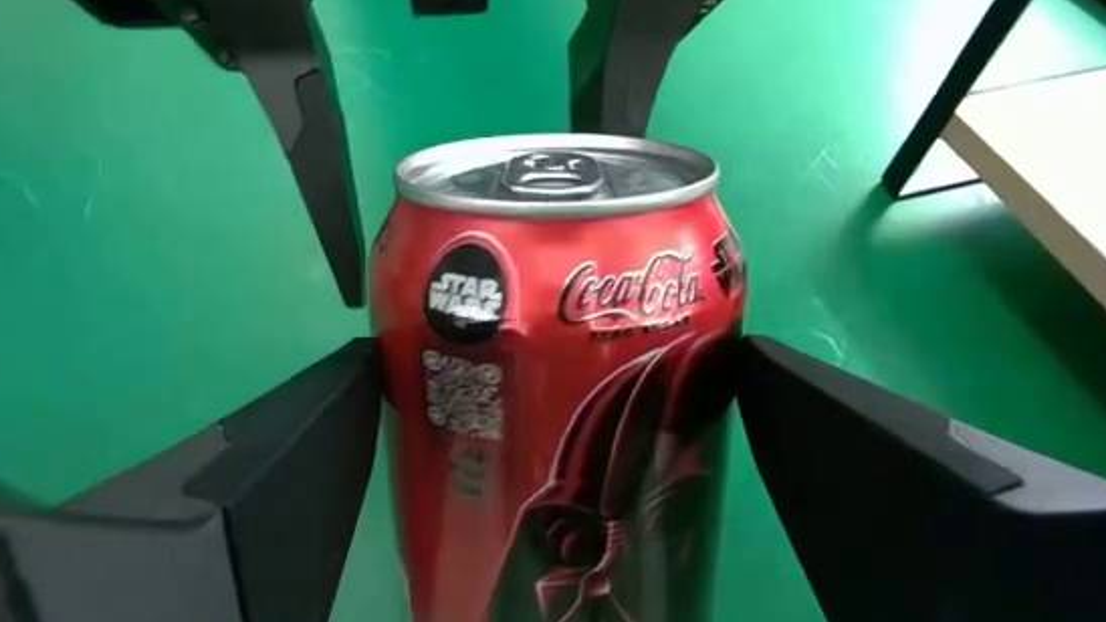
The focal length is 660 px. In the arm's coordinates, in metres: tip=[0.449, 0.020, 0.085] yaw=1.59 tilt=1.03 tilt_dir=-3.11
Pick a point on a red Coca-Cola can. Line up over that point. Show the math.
Red Coca-Cola can: pixel (558, 366)
Spot straight below the gripper: (576, 372)
Error right in the image ≈ -0.005 m
Error up in the image ≈ -0.013 m
Image right, in the arm's axes = (cos(yaw), sin(yaw)) = (cos(1.59), sin(1.59)) = (-0.019, 1.000)
Image up, in the arm's axes = (-sin(yaw), cos(yaw)) = (-1.000, -0.019)
Move = error right × image right + error up × image up = -0.005 × (-0.019, 1.000) + (-0.013) × (-1.000, -0.019) = (0.013, -0.005) m
New position = tip + move = (0.449, 0.020) + (0.013, -0.005) = (0.462, 0.015) m
Length of the move = √(0.013² + (-0.005)²) = 0.014 m
Lined up to begin with (within 0.02 m)? 0.014 < 0.02, so yes
